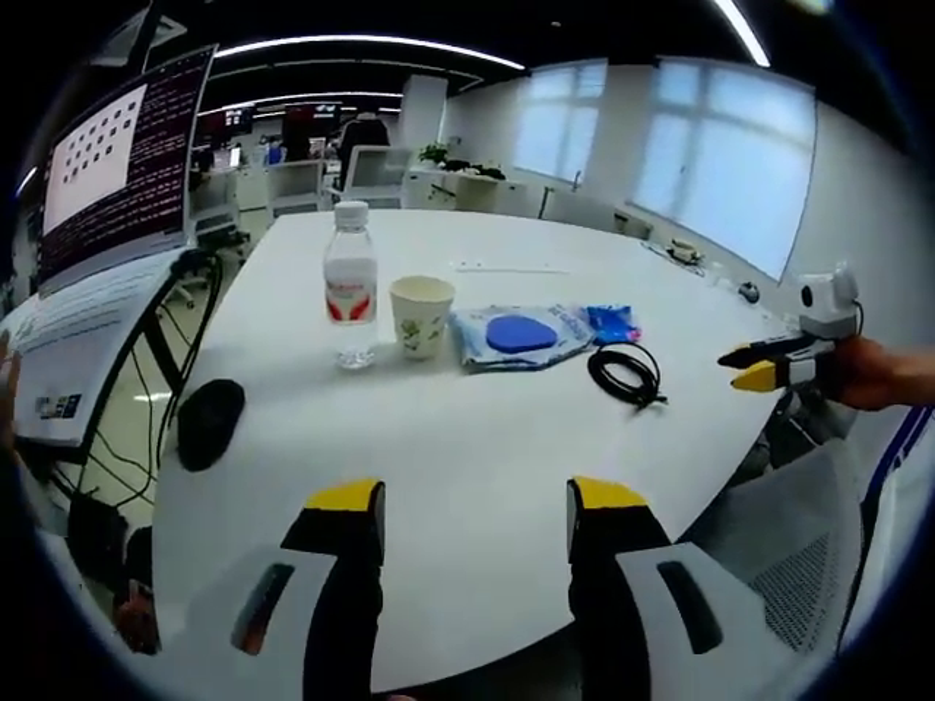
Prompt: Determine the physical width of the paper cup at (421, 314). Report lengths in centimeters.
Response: 5.9 centimeters

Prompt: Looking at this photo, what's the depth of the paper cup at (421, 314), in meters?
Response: 0.317 meters

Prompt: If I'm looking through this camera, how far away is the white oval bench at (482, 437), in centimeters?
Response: 28.1 centimeters

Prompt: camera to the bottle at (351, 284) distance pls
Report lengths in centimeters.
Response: 26.5 centimeters

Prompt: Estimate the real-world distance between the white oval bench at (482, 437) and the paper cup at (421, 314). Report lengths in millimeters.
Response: 139 millimeters

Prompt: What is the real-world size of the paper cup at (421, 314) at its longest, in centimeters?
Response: 9.8 centimeters

